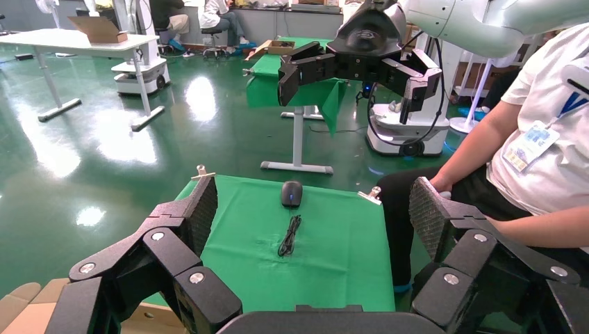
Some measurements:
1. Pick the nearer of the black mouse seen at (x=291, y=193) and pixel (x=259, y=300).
Pixel (x=259, y=300)
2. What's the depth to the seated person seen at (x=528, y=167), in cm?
63.8 centimetres
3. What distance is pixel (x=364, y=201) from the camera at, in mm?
900 millimetres
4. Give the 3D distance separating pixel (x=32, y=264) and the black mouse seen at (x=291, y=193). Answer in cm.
164.0 centimetres
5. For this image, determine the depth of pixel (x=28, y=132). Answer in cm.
273.5 centimetres
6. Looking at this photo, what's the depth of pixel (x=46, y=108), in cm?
316.7 centimetres
